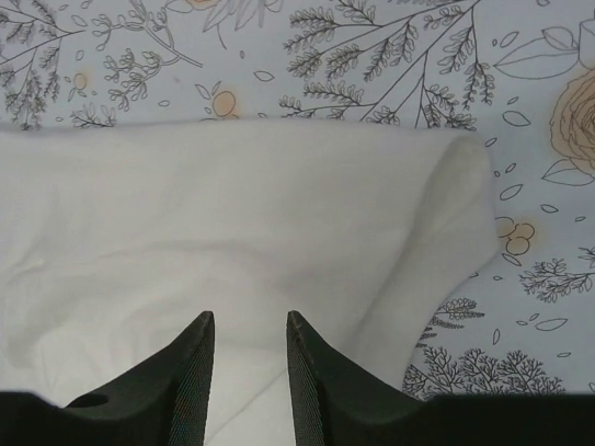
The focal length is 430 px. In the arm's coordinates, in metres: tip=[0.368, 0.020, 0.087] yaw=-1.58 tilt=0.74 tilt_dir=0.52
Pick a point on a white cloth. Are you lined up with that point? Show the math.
White cloth: at (61, 252)
Spot straight below the gripper: (311, 272)
Gap right in the image ~ -0.166 m
Gap up in the image ~ -0.006 m, ignoring height (the point only appears above the landing spot because of the viewpoint)
Image right, in the arm's axes = (cos(yaw), sin(yaw)) = (cos(-1.58), sin(-1.58)) = (-0.009, -1.000)
Image up, in the arm's axes = (-sin(yaw), cos(yaw)) = (1.000, -0.009)
Move = gap right * image right + gap up * image up = -0.166 * (-0.009, -1.000) + (-0.006) * (1.000, -0.009) = (-0.005, 0.166) m
Goal = tip + move = (0.368, 0.020) + (-0.005, 0.166) = (0.363, 0.186) m
Length of the move = sqrt((-0.005)**2 + 0.166**2) = 0.166 m
Lined up (within 0.02 m)? 0.166 >= 0.02, so no
